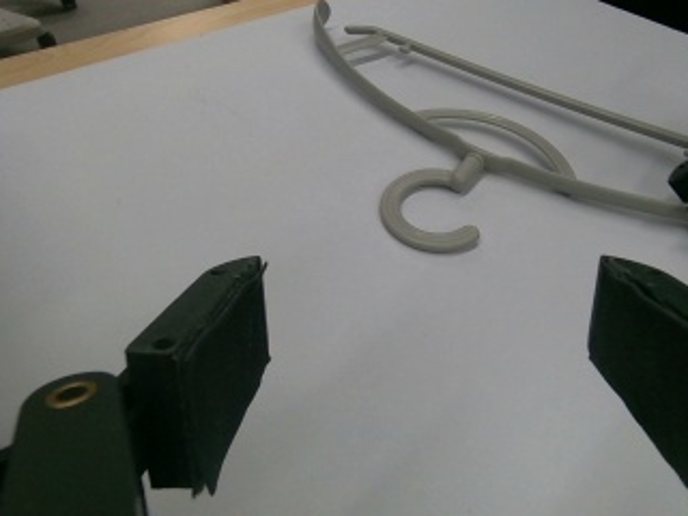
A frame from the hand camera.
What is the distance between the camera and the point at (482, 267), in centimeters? Roughly 24.4 cm
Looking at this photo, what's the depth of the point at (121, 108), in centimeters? Roughly 34.0 cm
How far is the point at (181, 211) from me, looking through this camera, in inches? Roughly 10.7 in
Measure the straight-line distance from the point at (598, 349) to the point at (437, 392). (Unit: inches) Roughly 4.5 in
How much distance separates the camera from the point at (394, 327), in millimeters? Roughly 220 mm
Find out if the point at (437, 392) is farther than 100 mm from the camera Yes
